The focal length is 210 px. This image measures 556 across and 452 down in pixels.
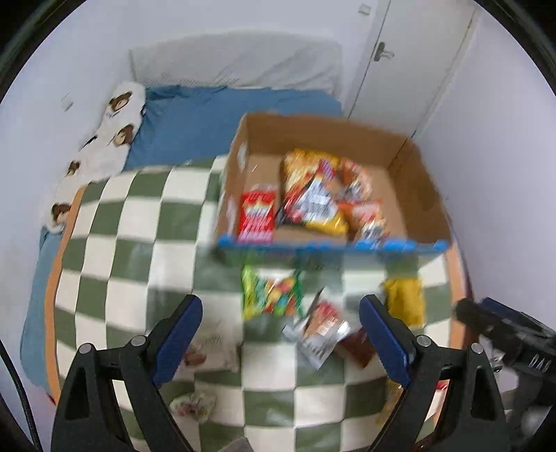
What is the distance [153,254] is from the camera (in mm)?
288

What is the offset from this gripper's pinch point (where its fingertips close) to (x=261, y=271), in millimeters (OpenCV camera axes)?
(-26, 17, 172)

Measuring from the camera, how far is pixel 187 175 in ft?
1.14

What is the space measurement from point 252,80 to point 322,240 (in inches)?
55.50

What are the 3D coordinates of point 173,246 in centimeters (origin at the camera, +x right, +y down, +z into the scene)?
(-16.5, 1.7, 30.0)

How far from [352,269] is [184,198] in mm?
295

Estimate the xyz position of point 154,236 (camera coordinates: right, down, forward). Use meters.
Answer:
(-0.201, 0.002, 0.299)

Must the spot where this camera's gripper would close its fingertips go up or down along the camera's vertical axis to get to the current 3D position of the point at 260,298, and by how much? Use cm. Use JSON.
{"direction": "down", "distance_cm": 5.4}

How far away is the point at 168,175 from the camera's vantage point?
13.40 inches

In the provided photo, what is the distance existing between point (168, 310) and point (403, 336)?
0.964 ft

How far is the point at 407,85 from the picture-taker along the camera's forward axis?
3.939 feet

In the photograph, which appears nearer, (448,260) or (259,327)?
(259,327)

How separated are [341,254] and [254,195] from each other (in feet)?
0.60

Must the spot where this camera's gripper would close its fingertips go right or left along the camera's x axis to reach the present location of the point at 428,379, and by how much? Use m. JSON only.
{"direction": "right", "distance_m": 0.049}

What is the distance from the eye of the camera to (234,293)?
291 millimetres

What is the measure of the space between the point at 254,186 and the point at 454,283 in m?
0.43

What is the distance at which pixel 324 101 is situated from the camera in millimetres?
1195

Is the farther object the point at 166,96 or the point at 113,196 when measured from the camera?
the point at 166,96

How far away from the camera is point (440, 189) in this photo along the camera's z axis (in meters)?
1.53

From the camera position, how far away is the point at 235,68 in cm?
110.5

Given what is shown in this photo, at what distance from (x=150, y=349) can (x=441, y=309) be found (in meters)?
0.42

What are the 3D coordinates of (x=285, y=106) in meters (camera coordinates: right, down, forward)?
(0.030, -0.769, 1.108)

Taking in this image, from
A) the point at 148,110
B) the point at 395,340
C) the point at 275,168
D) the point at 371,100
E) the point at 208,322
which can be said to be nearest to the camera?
the point at 395,340

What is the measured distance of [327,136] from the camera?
360 millimetres

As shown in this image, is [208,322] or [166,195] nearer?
[208,322]

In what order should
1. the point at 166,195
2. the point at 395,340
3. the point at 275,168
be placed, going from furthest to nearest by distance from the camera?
the point at 275,168 → the point at 166,195 → the point at 395,340

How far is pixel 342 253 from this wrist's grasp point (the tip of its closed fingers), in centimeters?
13.2
